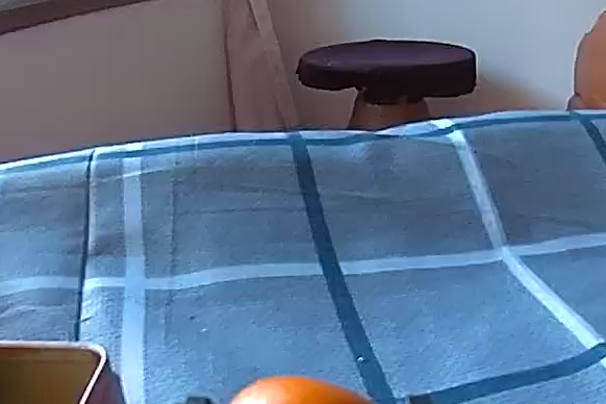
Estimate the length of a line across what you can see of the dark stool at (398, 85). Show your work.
Actual size ≈ 58.0 cm
Endpoints: (301, 85), (476, 85)
Size in the image = 476 − 301 = 175 px
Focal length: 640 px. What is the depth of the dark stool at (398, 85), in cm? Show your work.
Depth = focal length × actual size / size in the image = 640 × 58.0 / 175 = 212.1 cm
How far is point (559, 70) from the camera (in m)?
2.259
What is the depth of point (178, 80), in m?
2.094
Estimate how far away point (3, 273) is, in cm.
32.7
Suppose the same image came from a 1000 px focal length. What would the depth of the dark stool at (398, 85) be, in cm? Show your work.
Depth = focal length × actual size / size in the image = 1000 × 58.0 / 175 = 331.4 cm
